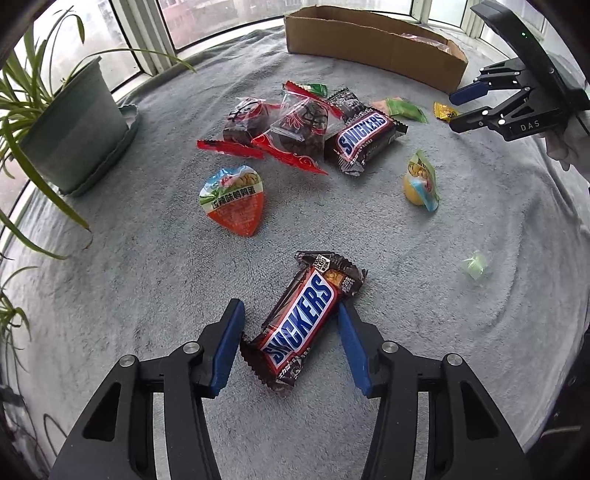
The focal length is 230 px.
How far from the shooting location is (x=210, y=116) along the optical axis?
0.19 meters

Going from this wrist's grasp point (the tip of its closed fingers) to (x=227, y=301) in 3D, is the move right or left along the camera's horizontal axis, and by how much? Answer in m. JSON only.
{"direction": "left", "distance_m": 0.037}

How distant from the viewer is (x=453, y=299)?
11.6cm

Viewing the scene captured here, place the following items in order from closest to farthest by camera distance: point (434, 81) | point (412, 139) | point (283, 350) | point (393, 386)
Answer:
point (393, 386), point (283, 350), point (412, 139), point (434, 81)

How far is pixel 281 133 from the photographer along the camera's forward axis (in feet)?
0.44

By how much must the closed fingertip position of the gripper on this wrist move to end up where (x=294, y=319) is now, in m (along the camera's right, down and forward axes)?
(0.002, 0.001, -0.026)

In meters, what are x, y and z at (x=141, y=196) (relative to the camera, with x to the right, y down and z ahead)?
(-0.129, -0.043, 0.162)

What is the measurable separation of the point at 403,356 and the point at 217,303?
0.342 feet

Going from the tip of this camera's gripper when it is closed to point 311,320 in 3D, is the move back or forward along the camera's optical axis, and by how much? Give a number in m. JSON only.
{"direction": "back", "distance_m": 0.025}

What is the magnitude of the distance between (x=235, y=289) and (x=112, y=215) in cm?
14.2

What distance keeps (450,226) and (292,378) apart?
14.5 cm

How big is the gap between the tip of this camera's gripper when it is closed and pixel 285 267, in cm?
2.2

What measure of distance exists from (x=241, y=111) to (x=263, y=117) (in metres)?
0.02

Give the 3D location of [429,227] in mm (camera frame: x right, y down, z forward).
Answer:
(96, -12, 135)

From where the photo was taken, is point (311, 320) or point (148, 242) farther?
point (148, 242)

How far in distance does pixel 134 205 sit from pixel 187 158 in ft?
0.20

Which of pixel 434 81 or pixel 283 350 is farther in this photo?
pixel 434 81

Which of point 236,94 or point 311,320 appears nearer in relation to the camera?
point 311,320

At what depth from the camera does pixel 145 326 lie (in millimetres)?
123

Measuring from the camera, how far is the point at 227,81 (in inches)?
8.62

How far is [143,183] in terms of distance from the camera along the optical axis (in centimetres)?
16.7

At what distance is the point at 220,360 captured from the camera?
0.251ft

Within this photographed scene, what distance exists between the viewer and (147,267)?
0.14 metres

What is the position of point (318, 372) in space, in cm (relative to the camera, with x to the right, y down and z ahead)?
(1.5, 6.9, 11.0)

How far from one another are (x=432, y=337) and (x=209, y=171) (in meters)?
0.20

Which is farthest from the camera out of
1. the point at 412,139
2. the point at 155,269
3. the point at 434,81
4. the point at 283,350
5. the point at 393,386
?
the point at 434,81

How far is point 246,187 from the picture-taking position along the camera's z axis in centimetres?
13.7
